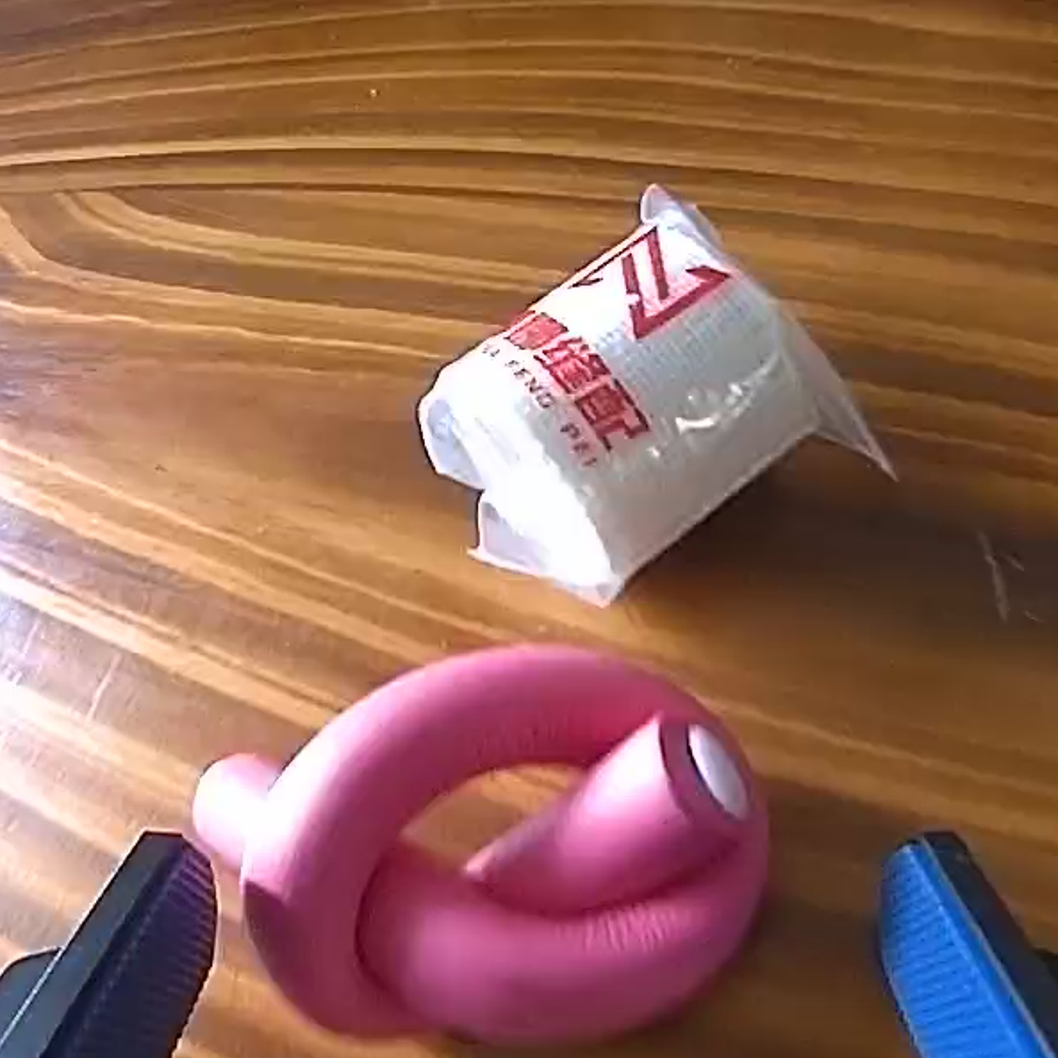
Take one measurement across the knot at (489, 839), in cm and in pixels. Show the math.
Physical size: about 4.7 cm
Opposite edges: (410, 672), (586, 1042)
Apparent size = sqrt((586 - 410)^2 + (1042 - 672)^2) = 410 px
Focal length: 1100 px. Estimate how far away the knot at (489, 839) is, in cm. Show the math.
Depth = focal length * physical size / apparent size = 1100 * 4.7 / 410 = 12.6 cm
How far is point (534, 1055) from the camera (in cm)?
12.9
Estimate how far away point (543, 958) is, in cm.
11.3
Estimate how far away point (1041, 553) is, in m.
0.15
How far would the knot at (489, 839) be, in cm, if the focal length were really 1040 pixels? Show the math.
Depth = focal length * physical size / apparent size = 1040 * 4.7 / 410 = 11.9 cm
